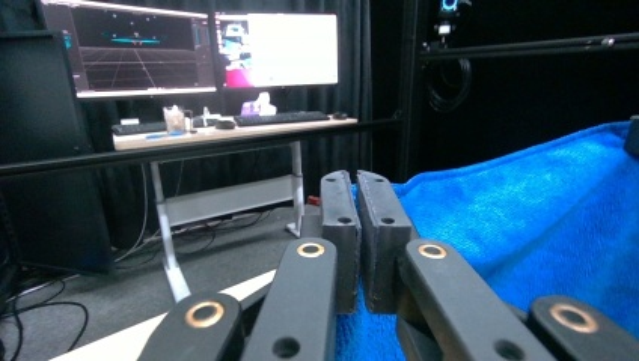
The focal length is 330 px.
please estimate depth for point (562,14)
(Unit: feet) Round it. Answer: about 3ft
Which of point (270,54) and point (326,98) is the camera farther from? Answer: point (326,98)
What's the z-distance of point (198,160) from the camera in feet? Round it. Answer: about 6ft
